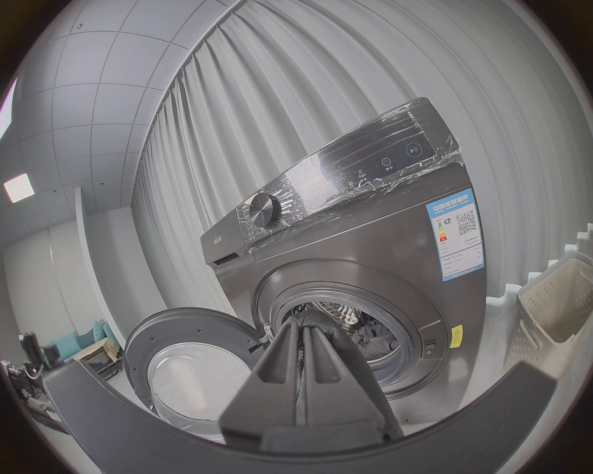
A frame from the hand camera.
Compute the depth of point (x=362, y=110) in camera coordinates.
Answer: About 57.5 centimetres.
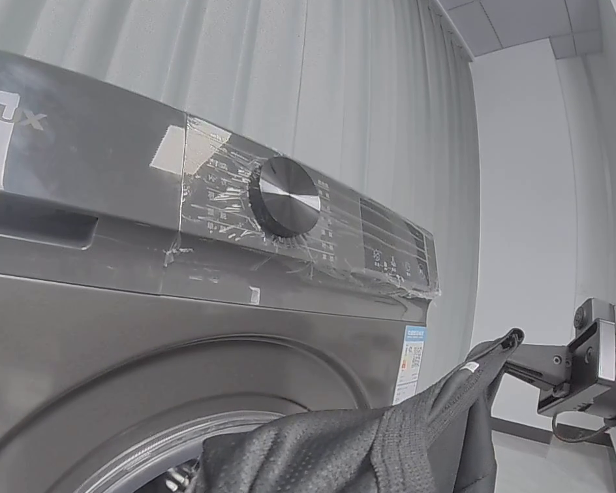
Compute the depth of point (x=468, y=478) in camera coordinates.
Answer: About 21.5 centimetres.
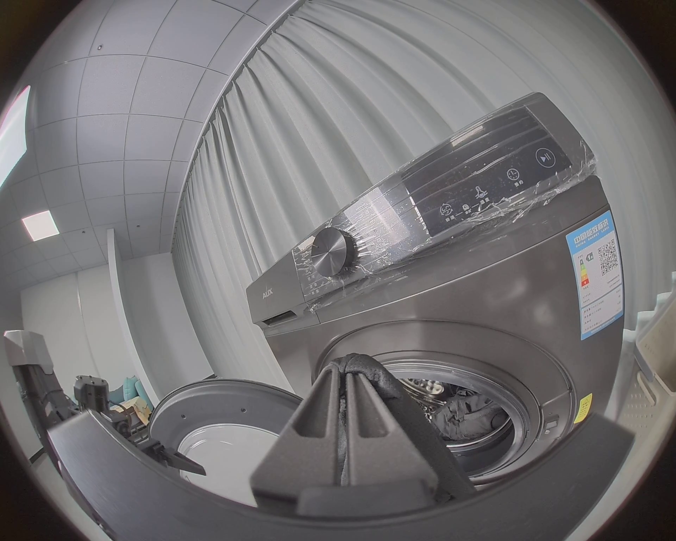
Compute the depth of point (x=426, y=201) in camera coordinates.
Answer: About 15.8 centimetres.
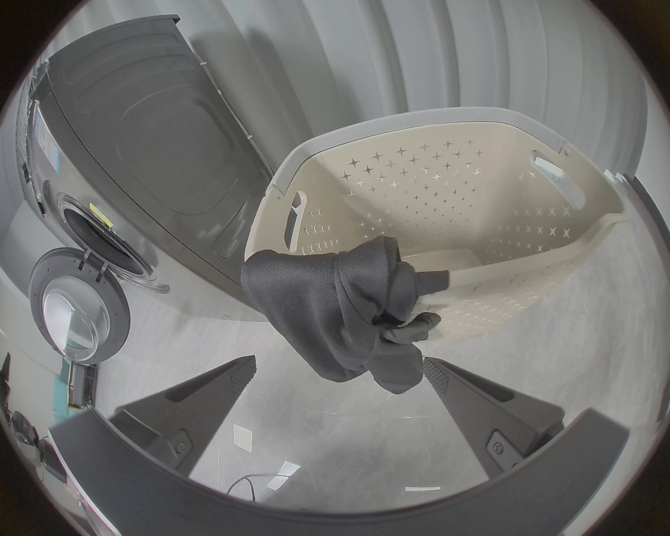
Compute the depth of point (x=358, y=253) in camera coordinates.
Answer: About 10.9 centimetres.
